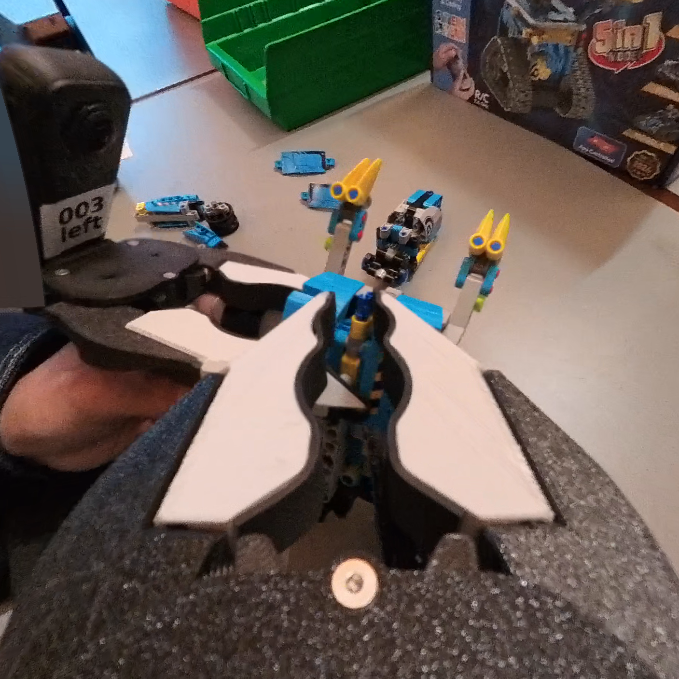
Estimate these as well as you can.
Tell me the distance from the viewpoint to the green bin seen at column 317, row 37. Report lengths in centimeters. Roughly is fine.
43 centimeters
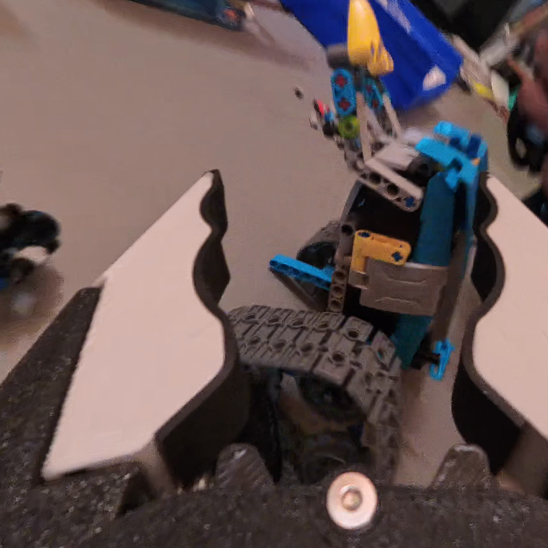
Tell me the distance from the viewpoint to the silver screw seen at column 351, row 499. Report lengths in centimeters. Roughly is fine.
6 centimeters
